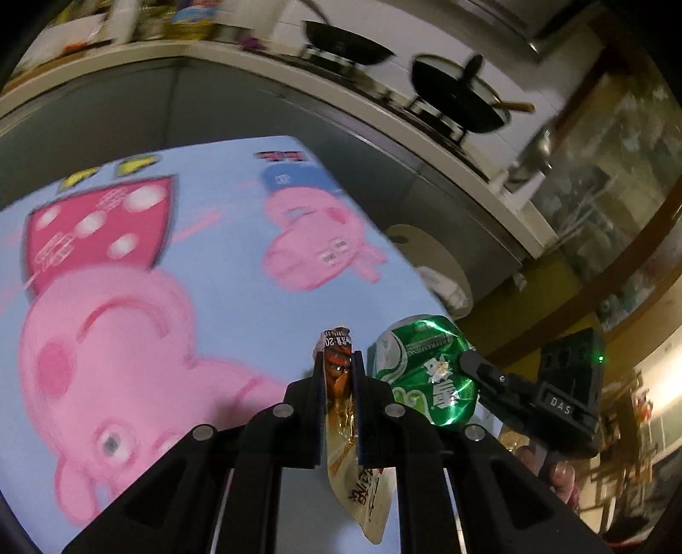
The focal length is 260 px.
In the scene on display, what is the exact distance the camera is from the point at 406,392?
0.18 m

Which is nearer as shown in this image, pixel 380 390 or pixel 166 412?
pixel 380 390

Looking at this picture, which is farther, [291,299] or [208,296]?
[291,299]

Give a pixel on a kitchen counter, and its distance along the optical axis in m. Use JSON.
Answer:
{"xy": [426, 141], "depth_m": 0.456}

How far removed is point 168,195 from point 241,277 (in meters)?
0.14

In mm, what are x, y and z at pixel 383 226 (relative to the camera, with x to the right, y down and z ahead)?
(116, -165, 633)

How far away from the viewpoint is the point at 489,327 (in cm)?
61.5

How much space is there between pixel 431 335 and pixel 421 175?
0.45 metres

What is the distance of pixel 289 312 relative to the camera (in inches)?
9.13

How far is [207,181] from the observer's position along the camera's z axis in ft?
0.88

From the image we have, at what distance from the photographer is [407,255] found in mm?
537

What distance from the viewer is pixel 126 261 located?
17.3cm

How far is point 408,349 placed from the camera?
0.20 m

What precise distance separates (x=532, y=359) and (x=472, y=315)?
283 mm

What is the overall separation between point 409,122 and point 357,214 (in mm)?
341

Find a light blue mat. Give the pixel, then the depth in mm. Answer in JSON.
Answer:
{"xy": [222, 273], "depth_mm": 218}

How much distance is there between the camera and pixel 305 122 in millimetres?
512

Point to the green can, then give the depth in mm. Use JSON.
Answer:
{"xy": [426, 375], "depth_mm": 181}

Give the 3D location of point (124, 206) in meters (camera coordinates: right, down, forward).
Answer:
(-0.223, -0.090, 0.194)

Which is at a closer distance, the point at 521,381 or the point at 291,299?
the point at 521,381
